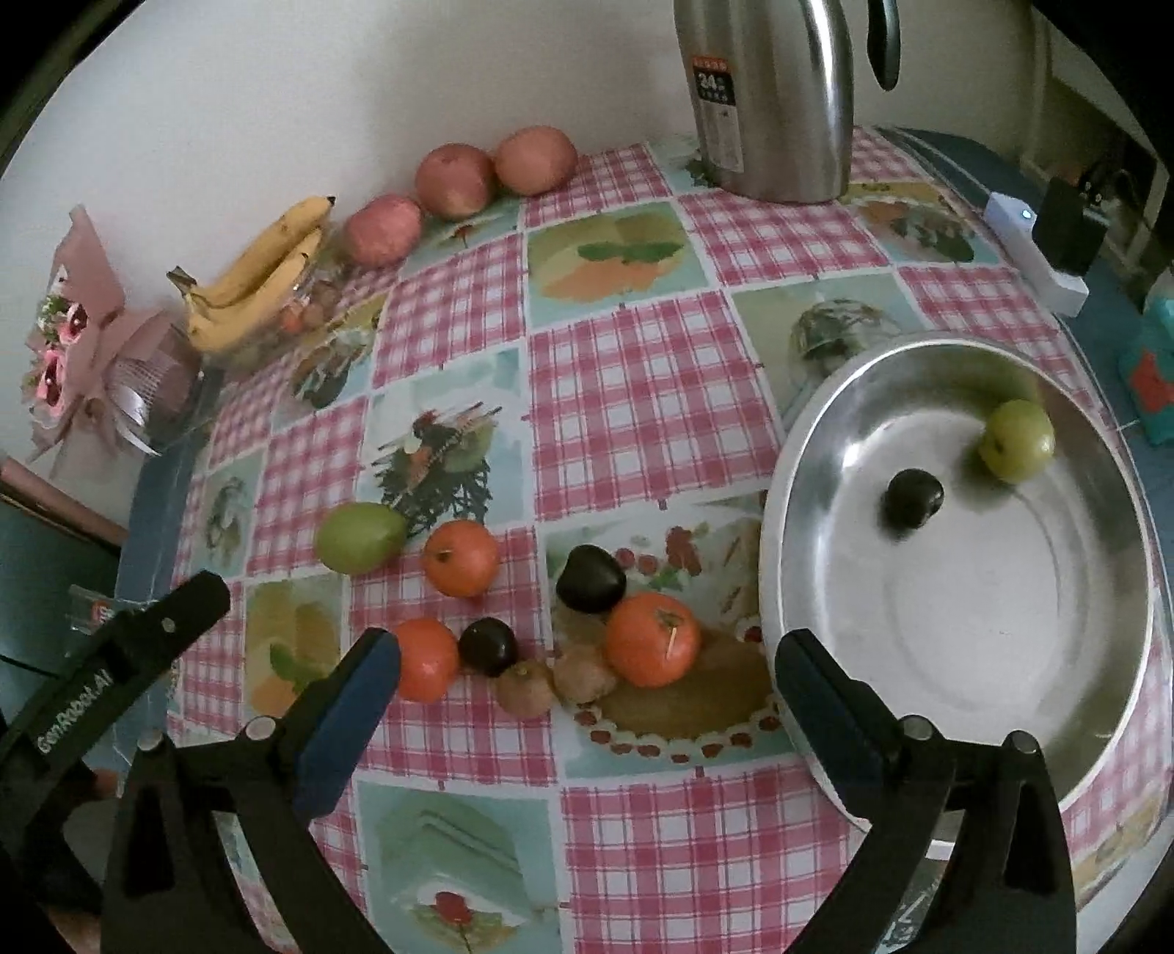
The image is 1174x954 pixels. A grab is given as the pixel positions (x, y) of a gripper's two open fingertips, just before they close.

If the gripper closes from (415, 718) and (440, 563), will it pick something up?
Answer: No

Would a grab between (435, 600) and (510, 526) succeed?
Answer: Yes

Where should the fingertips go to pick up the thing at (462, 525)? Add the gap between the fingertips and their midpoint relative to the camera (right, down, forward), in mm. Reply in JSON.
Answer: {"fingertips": [[446, 618], [496, 510]], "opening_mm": 60, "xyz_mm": [-56, 30, 216]}

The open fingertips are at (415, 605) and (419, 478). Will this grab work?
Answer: No

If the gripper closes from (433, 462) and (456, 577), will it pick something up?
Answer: No

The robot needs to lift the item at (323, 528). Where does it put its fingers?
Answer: [[371, 594], [372, 499]]

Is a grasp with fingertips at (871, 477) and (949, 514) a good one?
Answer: Yes

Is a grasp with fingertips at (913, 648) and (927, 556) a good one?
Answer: No

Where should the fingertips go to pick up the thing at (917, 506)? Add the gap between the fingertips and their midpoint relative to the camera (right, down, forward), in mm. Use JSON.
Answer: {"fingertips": [[876, 462], [940, 539]], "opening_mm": 48, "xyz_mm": [149, -2, 168]}

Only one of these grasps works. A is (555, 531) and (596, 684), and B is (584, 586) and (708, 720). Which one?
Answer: B

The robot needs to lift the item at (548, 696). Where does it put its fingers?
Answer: [[579, 630], [613, 707]]

